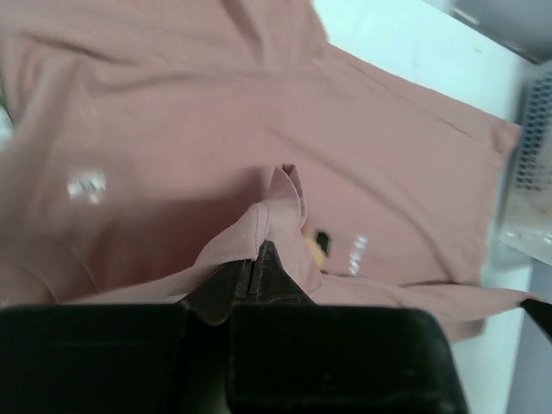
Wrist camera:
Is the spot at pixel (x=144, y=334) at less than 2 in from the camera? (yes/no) Yes.
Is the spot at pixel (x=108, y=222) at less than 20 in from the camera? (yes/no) Yes.
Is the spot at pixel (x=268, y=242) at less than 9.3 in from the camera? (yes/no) Yes.
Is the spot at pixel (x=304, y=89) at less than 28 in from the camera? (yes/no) Yes.
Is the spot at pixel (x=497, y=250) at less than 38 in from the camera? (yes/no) Yes.
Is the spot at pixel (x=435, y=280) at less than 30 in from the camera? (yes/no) Yes.
